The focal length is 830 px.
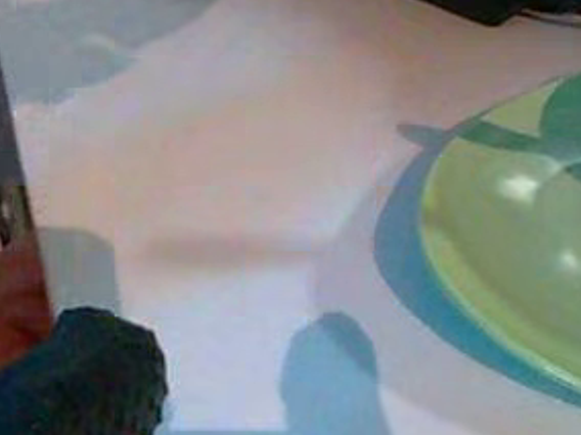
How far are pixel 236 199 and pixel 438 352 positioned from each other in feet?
0.35

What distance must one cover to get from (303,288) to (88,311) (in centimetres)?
15.9

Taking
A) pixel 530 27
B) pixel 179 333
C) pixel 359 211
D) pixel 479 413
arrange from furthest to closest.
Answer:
pixel 530 27 > pixel 359 211 > pixel 179 333 > pixel 479 413

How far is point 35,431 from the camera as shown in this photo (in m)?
0.07

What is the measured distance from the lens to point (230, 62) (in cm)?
41.3

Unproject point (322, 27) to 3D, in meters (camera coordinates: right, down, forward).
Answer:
(0.017, -0.102, 0.453)

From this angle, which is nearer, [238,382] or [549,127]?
[238,382]

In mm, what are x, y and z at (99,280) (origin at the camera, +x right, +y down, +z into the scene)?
(-61, 21, 267)

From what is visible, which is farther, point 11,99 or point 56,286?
point 11,99

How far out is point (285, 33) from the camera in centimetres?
44.5

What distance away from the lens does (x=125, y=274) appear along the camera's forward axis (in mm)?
269

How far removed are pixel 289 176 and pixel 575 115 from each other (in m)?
0.12

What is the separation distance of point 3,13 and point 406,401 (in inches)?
14.43

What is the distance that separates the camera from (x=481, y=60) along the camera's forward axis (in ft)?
1.35

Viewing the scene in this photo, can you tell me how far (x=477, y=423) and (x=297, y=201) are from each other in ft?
0.40

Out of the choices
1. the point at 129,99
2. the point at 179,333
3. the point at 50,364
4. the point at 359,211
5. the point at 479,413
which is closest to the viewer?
the point at 50,364

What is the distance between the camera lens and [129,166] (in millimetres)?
330

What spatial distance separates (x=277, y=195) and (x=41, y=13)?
0.24 meters

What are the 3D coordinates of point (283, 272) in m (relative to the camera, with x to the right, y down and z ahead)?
(-0.002, 0.018, 0.263)

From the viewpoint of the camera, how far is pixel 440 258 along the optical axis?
0.24 metres

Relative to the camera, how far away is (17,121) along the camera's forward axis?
14.62 inches

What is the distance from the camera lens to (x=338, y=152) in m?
0.33

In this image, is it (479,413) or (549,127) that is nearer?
(479,413)
